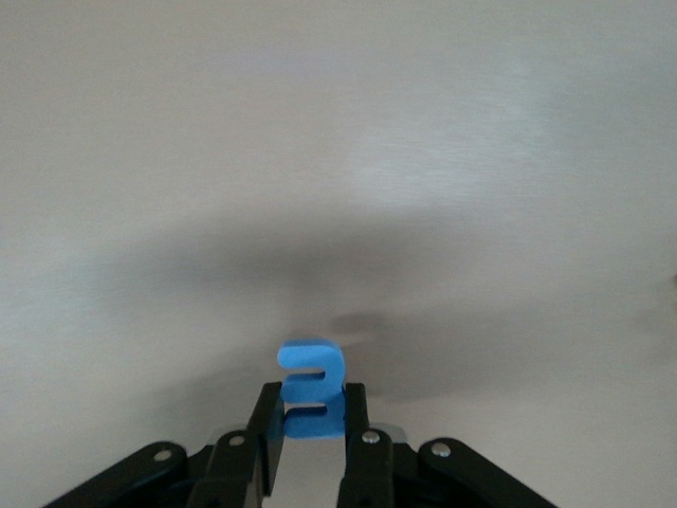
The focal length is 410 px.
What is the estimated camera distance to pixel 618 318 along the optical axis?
0.523ft

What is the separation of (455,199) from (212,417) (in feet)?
0.446

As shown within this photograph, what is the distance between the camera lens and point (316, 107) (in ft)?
0.517

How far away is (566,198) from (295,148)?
10.6 cm

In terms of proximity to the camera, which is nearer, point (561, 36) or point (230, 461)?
point (230, 461)

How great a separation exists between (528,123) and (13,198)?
8.27 inches

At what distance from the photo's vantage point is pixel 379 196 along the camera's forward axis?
0.525ft

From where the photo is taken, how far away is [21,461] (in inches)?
7.20

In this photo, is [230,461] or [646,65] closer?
[230,461]

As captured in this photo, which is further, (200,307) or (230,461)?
(200,307)

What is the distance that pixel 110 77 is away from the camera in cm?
16.1

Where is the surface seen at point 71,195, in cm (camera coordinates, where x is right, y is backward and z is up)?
(-11.1, -16.8, 2.5)

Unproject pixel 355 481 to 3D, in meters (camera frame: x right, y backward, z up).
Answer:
(0.003, -0.091, -0.051)

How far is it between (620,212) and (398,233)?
8.5cm

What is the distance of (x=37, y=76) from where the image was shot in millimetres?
163

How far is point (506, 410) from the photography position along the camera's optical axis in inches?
6.55

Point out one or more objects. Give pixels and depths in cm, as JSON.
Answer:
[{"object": "blue letter", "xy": [313, 388], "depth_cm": 14.8}]

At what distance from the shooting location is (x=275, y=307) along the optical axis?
0.168 metres
